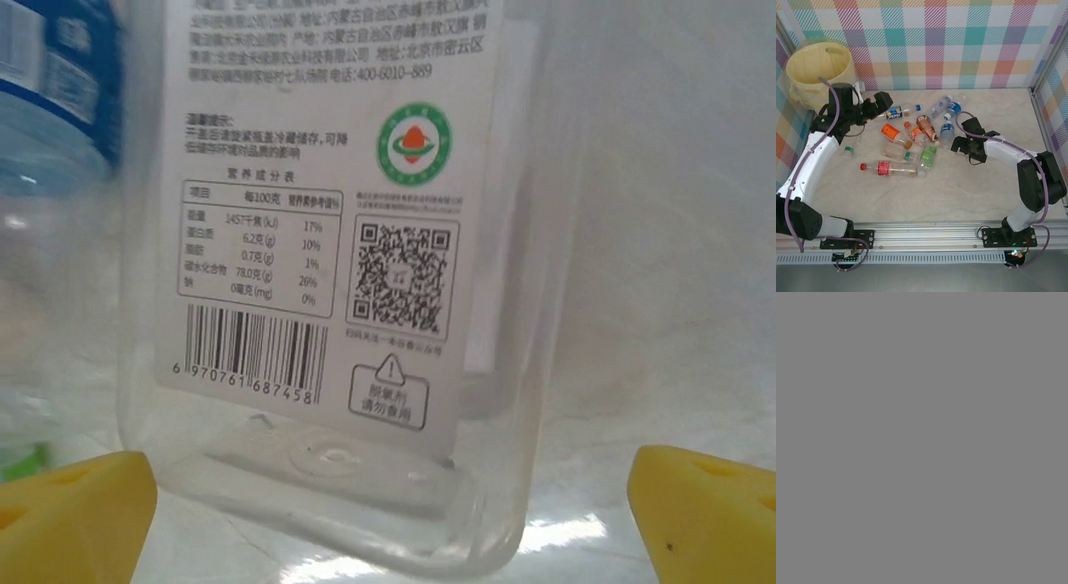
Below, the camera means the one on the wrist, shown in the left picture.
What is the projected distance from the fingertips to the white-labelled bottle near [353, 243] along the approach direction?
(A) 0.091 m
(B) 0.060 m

B

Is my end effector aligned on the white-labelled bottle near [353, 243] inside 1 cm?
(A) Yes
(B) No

B

